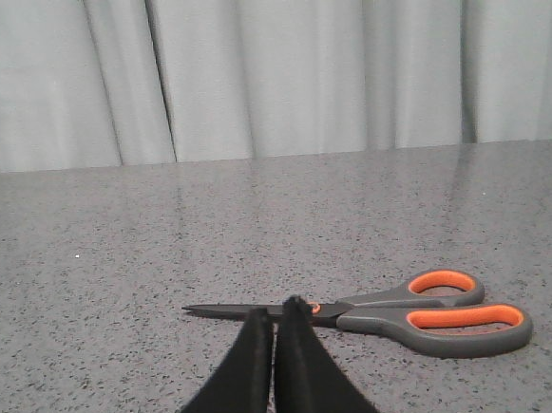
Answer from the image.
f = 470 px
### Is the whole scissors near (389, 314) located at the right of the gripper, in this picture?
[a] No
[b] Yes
[b] Yes

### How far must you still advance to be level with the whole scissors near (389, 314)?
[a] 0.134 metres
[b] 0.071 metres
[a] 0.134 metres

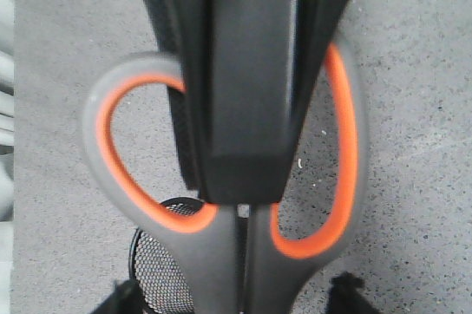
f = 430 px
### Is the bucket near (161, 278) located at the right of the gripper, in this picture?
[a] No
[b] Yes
[a] No

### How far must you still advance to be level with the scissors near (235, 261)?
0.012 metres.

